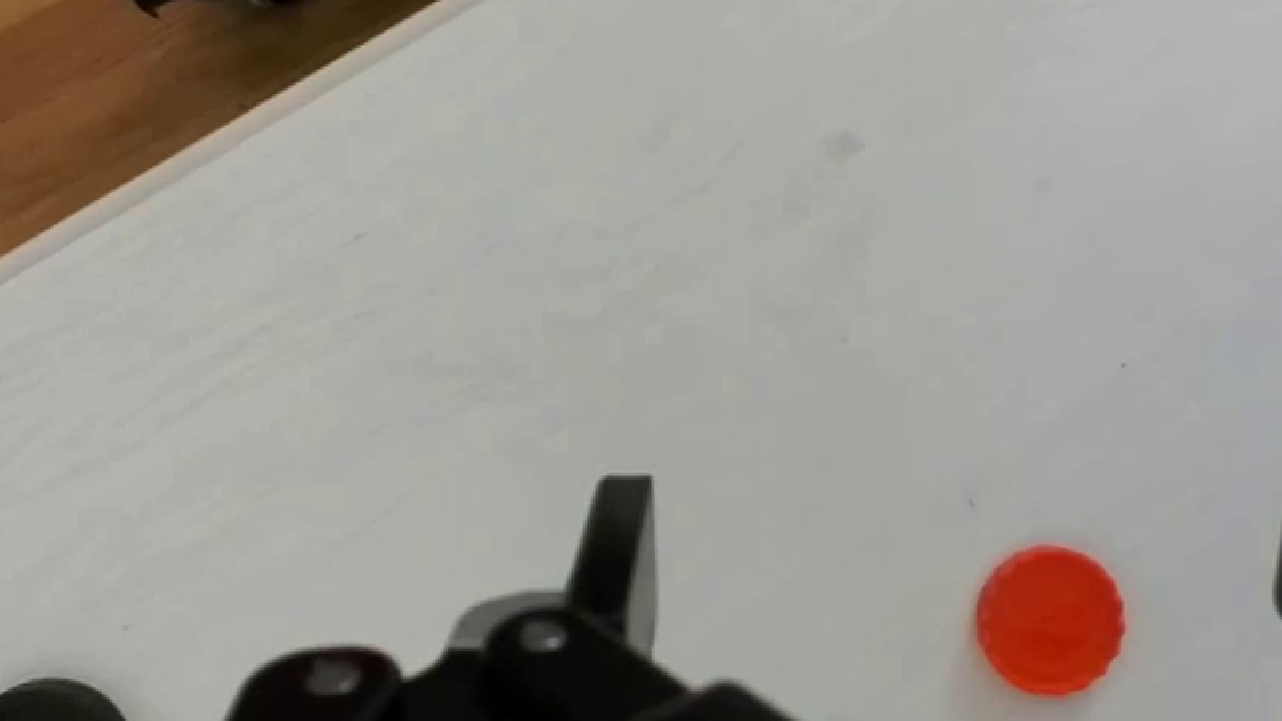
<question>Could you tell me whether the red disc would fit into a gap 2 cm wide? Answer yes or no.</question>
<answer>no</answer>
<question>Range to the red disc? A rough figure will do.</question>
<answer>around 25 cm</answer>
